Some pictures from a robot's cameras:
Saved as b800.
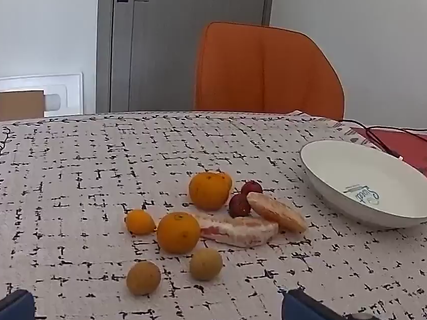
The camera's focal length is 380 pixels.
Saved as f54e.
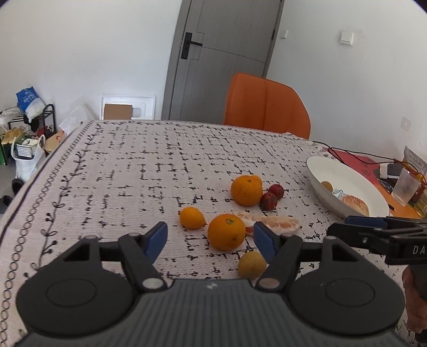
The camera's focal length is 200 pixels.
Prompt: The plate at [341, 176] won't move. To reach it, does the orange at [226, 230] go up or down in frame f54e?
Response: up

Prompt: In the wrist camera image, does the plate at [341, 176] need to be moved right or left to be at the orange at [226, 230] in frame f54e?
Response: left

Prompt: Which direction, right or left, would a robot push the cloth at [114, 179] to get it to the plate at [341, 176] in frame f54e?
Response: right

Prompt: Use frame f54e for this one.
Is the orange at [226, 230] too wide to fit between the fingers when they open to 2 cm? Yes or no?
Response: Yes

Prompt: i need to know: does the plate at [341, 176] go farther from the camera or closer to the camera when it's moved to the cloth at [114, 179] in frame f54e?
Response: closer

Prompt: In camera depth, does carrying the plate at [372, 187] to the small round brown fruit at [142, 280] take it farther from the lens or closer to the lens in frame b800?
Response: closer

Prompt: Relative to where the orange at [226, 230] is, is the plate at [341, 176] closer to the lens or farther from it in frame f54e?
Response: farther

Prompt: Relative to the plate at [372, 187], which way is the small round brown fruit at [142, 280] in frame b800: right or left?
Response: left

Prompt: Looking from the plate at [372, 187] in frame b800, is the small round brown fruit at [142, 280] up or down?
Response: down

